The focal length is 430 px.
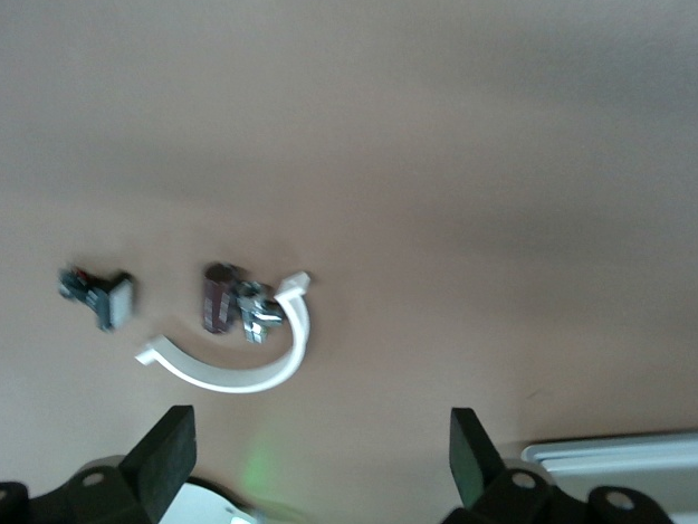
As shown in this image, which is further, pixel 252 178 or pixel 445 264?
pixel 445 264

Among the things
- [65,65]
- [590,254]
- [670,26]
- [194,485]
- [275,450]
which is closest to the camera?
[670,26]

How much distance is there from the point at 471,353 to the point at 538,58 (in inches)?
10.30

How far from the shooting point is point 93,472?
0.342 ft

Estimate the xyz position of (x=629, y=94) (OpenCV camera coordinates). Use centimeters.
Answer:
(18.8, -11.2, 28.8)

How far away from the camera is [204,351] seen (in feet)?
1.456

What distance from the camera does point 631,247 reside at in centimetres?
34.8

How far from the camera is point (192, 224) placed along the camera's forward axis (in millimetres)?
364

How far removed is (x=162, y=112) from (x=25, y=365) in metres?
0.354

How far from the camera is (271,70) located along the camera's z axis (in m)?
0.296

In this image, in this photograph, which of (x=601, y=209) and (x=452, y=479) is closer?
(x=601, y=209)

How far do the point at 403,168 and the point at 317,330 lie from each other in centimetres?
17.9

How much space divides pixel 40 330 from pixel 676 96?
0.588 metres

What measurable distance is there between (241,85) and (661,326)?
0.411 m

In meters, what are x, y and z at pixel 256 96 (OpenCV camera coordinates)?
(-0.065, -0.117, 0.306)

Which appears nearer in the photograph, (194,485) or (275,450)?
(275,450)

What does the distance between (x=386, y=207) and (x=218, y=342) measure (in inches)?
8.82

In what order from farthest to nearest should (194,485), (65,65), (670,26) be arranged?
(194,485)
(65,65)
(670,26)

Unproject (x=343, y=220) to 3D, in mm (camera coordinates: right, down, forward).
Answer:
(-5, -33, 353)

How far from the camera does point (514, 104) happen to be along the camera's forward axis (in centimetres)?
29.7

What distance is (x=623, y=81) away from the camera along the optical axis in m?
0.284

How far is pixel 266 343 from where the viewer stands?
1.413 ft

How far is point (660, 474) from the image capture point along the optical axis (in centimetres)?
45.9
